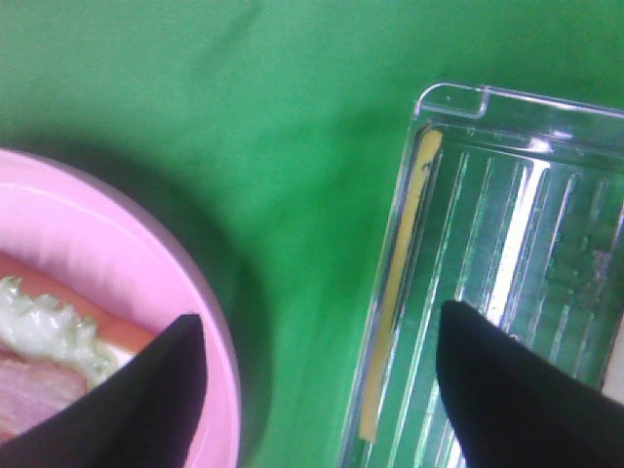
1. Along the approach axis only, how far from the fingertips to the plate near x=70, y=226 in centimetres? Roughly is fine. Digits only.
10
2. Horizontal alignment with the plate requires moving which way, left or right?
left
